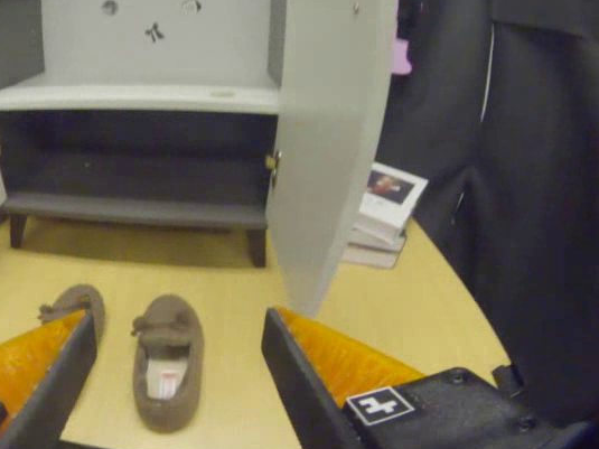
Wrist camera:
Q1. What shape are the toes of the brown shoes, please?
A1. Rounded

Q2. Say the depth of the shoe cabinet at (x=137, y=93).
A2. 43.7 cm.

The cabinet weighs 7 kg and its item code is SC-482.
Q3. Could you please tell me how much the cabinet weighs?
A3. 7 kg

Q4. Is it more than 5 cm from the camera to the spot at pixel (x=365, y=374)? Reply YES or NO.
A4. YES.

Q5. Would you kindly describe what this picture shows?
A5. A robot gripper with orange pads faces a pair of brown shoes on a light wooden surface, in front of a small cabinet with its door open and a stack of books to the right.

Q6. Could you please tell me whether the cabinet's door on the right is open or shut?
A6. The cabinet door is open.

